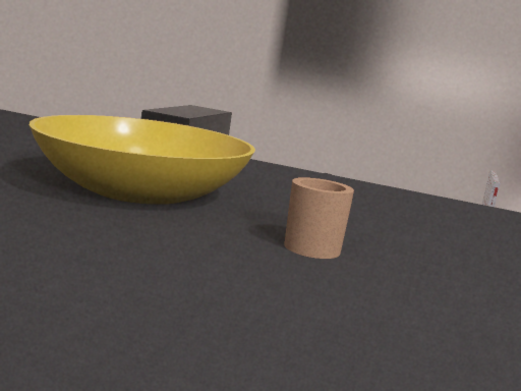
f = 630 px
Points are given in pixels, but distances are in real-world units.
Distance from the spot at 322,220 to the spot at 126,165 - 116 millimeters
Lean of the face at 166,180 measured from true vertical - 38 deg
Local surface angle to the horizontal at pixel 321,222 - 88 deg
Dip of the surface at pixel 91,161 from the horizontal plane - 60 deg
